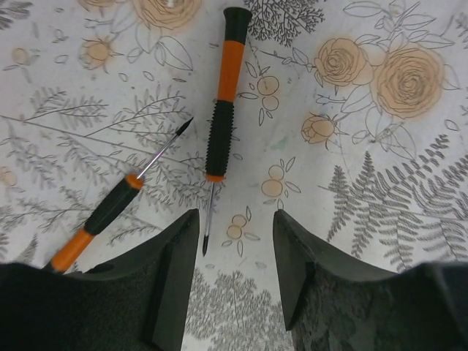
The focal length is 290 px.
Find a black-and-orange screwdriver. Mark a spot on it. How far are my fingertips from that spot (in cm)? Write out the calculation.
Where the fingertips would meet: pixel (235, 214), depth ≈ 14.9 cm
Black-and-orange screwdriver: pixel (126, 190), depth ≈ 17.0 cm
Ahead = object depth - fingertip depth = 17.0 - 14.9 = 2.1 cm
Right of the fingertips ≈ -6.5 cm
Down from the fingertips ≈ -1.2 cm
Distance = √(ahead² + right² + down²) = √(2.1² + (-6.5)² + (-1.2)²) = 6.9 cm
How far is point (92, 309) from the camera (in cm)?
4.8
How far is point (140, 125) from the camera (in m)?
0.174
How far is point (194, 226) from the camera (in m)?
0.132
